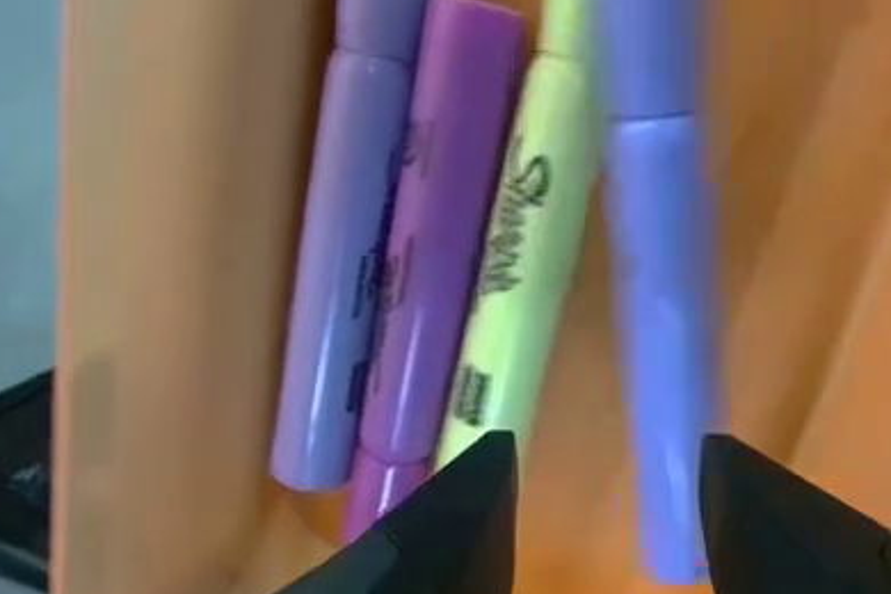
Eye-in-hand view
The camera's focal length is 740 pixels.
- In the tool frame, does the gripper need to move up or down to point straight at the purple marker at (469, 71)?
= up
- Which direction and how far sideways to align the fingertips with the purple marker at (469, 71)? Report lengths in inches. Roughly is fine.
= left by 1
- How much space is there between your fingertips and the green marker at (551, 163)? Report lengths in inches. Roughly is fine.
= 2
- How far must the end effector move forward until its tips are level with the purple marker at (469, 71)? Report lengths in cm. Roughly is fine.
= 4
